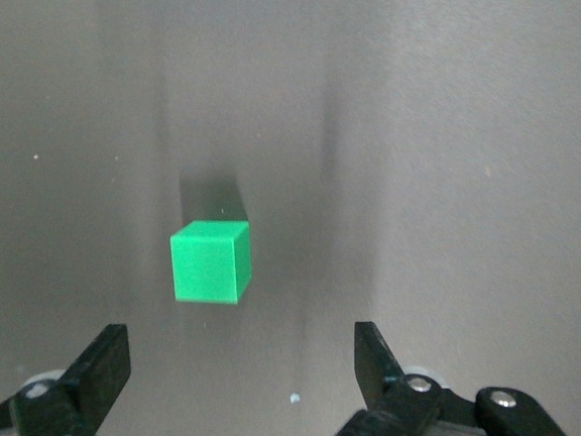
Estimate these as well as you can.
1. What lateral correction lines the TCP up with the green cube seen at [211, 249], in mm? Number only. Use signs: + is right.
-19
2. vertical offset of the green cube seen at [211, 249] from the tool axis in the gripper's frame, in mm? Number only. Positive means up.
33
